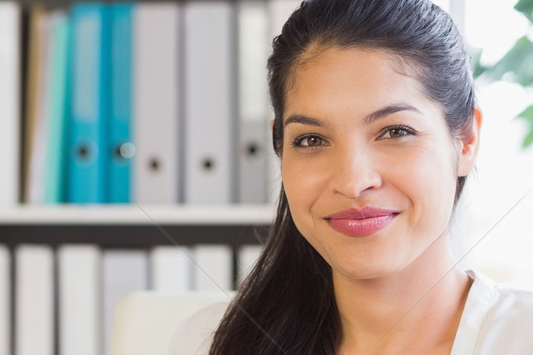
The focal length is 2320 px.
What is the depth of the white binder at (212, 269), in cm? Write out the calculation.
Endpoints: (212, 245), (212, 292)
True span: about 6.7 cm
Span in the image = 292 - 245 = 47 px
Depth = focal length * true span / span in the image = 2320 * 6.7 / 47 = 330.7 cm
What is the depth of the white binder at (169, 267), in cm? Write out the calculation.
Endpoints: (170, 246), (170, 293)
True span: about 6.8 cm
Span in the image = 293 - 246 = 47 px
Depth = focal length * true span / span in the image = 2320 * 6.8 / 47 = 335.7 cm
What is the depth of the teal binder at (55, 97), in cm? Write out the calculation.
Endpoints: (60, 13), (53, 204)
True span: about 28.1 cm
Span in the image = sqrt((60 - 53)^2 + (204 - 13)^2) = 191 px
Depth = focal length * true span / span in the image = 2320 * 28.1 / 191 = 341.3 cm
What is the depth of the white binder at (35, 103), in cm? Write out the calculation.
Endpoints: (39, 5), (31, 203)
True span: about 29.3 cm
Span in the image = sqrt((39 - 31)^2 + (203 - 5)^2) = 198 px
Depth = focal length * true span / span in the image = 2320 * 29.3 / 198 = 343.3 cm
